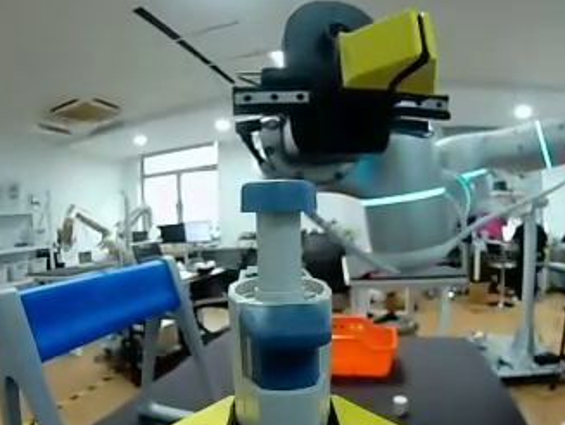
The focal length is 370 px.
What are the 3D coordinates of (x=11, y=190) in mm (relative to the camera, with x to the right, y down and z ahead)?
(-3423, -405, 3741)

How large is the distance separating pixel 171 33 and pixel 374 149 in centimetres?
291.0

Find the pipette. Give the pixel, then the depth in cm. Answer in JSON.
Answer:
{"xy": [280, 399], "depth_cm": 7.2}

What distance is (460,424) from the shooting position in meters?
0.448

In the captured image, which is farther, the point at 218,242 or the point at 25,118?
the point at 218,242

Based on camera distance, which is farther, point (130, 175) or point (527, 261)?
point (130, 175)

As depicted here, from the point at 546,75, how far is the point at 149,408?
4403mm

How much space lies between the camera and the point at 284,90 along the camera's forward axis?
20.1cm

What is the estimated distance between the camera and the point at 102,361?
2628 millimetres

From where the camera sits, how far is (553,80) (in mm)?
3104

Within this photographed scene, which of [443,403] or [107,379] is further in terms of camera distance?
[107,379]

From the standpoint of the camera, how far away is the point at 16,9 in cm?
169.1

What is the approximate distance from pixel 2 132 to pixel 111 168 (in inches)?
93.84

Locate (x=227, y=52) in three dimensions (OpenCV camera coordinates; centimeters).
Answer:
(-49.2, -147.0, 310.3)

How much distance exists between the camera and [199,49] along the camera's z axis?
2.948 metres

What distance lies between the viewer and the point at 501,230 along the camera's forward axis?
15.780 feet

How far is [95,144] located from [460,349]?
5.728 m

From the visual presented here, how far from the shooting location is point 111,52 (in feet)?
8.854
